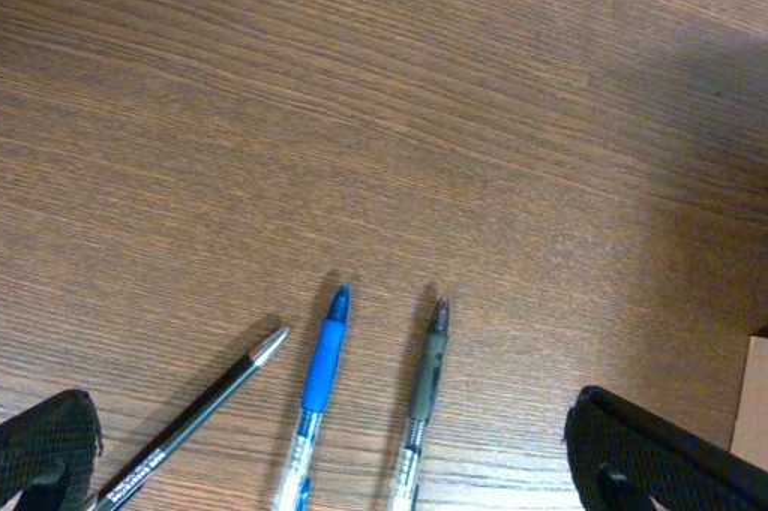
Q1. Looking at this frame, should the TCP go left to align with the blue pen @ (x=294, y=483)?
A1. yes

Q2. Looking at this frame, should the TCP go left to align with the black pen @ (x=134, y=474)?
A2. yes

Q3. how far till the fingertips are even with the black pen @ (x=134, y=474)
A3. The gripper's remaining advance to be level with the black pen @ (x=134, y=474) is 71 mm.

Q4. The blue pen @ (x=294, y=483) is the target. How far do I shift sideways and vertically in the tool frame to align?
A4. Aligning the claw with the blue pen @ (x=294, y=483) in the gripper frame takes 20 mm left and 120 mm down.

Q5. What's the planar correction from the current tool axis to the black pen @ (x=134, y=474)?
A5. Aligning the claw with the black pen @ (x=134, y=474) in gripper coordinates takes 87 mm left and 108 mm down.

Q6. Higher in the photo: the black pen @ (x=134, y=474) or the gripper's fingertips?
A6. In the photo, the gripper's fingertips appear higher than the black pen @ (x=134, y=474).

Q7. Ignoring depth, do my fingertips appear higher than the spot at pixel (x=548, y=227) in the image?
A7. No.

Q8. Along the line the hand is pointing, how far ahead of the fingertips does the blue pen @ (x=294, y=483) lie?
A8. The fingertips would come level with the blue pen @ (x=294, y=483) after a forward move of 77 mm.

